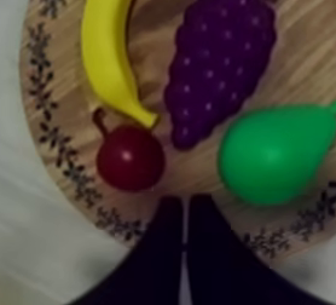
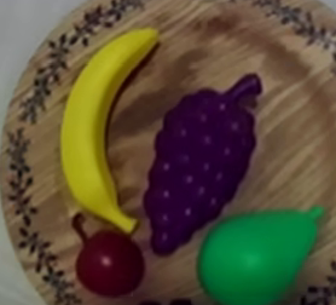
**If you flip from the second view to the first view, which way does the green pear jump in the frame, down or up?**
up

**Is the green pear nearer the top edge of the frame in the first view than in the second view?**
yes

